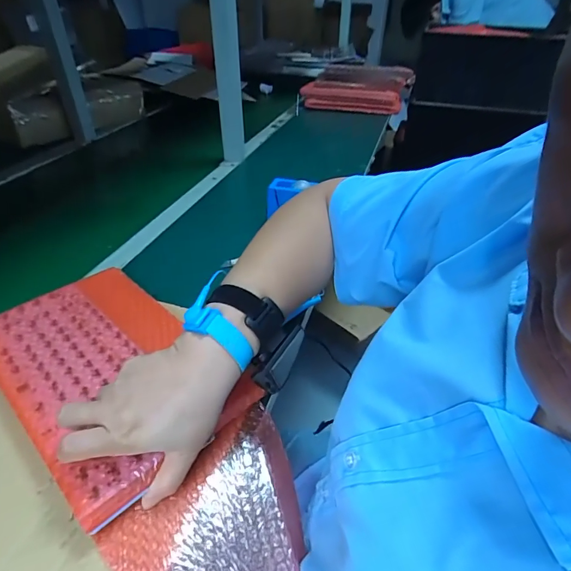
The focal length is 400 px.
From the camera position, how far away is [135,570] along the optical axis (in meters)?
0.304

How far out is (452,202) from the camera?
0.303 m

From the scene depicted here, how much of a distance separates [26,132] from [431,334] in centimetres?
115.6

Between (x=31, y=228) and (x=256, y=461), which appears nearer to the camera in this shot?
(x=256, y=461)

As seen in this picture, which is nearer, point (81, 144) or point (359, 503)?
point (359, 503)

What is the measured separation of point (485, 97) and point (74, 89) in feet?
4.645

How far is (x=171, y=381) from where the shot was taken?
326mm

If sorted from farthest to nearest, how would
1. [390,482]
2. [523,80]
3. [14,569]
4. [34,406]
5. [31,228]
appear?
[523,80] > [31,228] > [34,406] > [14,569] > [390,482]

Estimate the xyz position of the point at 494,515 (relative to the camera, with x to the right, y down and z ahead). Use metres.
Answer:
(0.097, 0.107, 0.188)

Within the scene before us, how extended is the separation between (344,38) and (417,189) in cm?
217.9

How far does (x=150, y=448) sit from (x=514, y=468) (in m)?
0.256

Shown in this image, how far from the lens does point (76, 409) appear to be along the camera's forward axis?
1.086ft

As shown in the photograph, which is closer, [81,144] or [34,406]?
[34,406]

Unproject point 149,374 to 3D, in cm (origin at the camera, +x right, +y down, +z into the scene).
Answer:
(-11.2, 7.2, 33.0)

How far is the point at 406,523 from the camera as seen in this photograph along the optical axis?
219mm

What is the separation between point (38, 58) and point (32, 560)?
48.24 inches

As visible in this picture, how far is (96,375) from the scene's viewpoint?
0.417 metres

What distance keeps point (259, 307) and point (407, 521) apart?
0.199m

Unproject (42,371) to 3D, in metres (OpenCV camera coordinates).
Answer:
(-0.254, 0.090, 0.422)

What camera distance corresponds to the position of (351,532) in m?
0.244

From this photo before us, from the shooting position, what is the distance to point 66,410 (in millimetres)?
331

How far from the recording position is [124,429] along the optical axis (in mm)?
315

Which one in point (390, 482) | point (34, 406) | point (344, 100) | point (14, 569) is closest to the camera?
point (390, 482)
